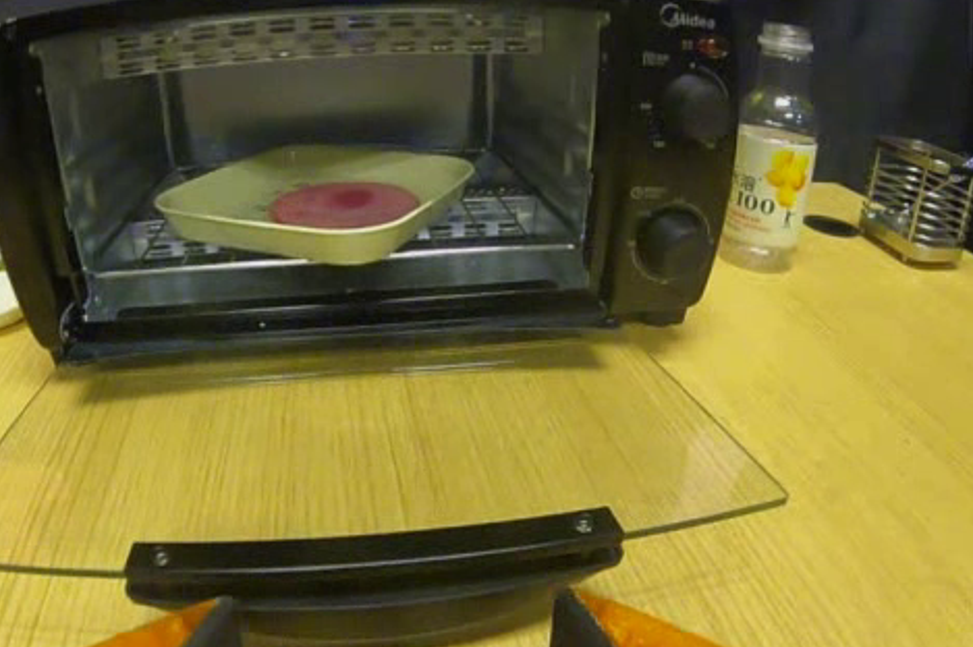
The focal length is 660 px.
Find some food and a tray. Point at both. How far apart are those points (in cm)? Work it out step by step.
Food: at (326, 206), depth ≈ 33.0 cm
Tray: at (216, 206), depth ≈ 32.8 cm
Offset in the image plane ≈ 5.8 cm
Depth offset = 33.0 - 32.8 = 0.2 cm
Total distance = √(offset in the image plane² + depth offset²) = √(5.8² + 0.2²) = 5.8 cm
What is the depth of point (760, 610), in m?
0.172
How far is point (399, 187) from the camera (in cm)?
35.6
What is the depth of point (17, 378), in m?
0.302
